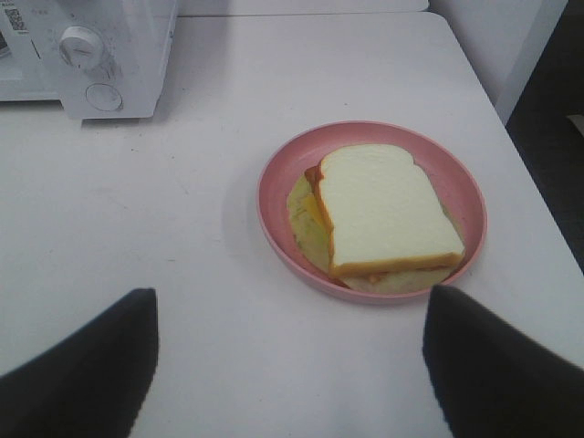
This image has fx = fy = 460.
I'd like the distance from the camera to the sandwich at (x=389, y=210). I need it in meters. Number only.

0.386

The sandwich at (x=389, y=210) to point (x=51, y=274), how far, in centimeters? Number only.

29.8

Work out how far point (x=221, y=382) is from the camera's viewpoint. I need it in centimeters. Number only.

34.4

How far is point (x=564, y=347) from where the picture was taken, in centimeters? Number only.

36.4

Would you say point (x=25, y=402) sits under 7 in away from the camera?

Yep.

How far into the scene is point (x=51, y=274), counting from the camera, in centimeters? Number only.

40.2

